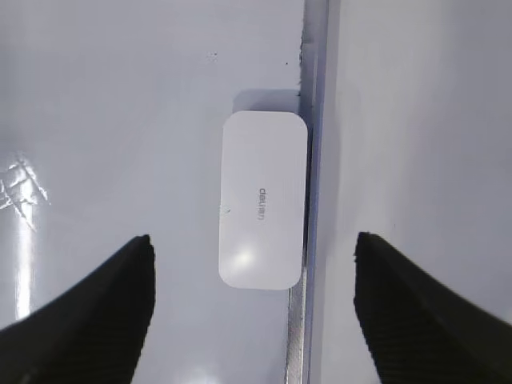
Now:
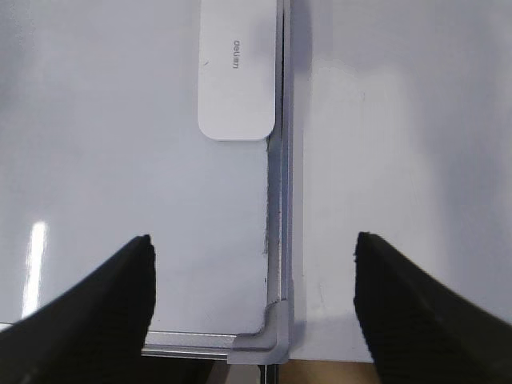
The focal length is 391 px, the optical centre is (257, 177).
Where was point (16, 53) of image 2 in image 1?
[14, 169]
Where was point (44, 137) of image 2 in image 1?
[54, 264]
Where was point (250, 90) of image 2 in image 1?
[276, 243]
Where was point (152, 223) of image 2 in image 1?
[172, 356]
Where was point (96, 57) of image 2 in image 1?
[105, 177]
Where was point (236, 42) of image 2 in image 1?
[261, 191]
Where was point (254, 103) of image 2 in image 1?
[279, 256]
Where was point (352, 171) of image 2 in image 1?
hidden
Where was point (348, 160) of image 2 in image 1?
hidden
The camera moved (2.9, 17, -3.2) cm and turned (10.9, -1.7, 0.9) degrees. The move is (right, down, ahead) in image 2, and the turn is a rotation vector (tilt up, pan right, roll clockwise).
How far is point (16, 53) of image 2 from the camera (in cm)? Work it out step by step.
Match in image 1: (14, 169)
Lens distortion: small
Corrected for the turn = (14, 169) rotated by (-10.9, 1.7, -0.9) degrees = (27, 247)
Disparity in y = 247 - 53 = 194 px
Pixels from centre = 247 - 177 = 70 px
Depth = (focal length * move down - pixels from centre * move ahead) / disparity = (391 * 17 - 70 * (-3.2)) / 194 = (6647 - (-224)) / 194 = 6871 / 194 = 35.4 cm
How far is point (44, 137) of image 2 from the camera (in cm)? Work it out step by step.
Match in image 1: (54, 264)
Lens distortion: small
Corrected for the turn = (54, 264) rotated by (-10.9, 1.7, -0.9) degrees = (58, 348)
Disparity in y = 348 - 137 = 211 px
Pixels from centre = 348 - 177 = 171 px
Depth = (focal length * move down - pixels from centre * move ahead) / disparity = (391 * 17 - 171 * (-3.2)) / 211 = (6647 - (-547.2)) / 211 = 7194.2 / 211 = 34.1 cm
